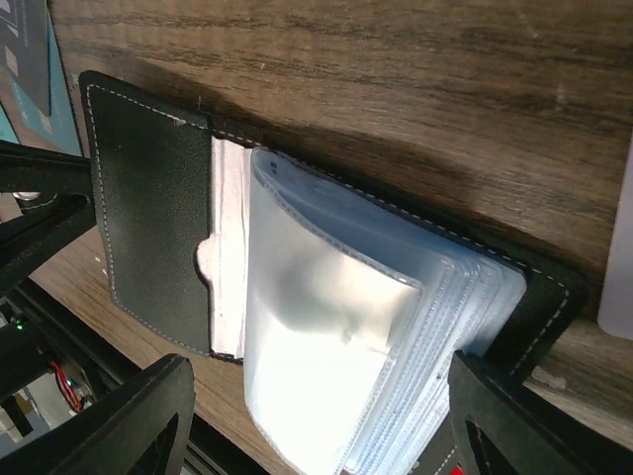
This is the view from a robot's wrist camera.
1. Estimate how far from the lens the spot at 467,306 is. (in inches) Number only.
3.3
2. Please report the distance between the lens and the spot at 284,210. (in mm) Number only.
91
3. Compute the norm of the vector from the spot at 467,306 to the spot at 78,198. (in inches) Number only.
6.0
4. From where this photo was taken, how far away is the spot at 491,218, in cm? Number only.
8.1
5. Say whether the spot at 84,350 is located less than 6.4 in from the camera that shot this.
no
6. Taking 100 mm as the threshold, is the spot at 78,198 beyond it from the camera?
yes
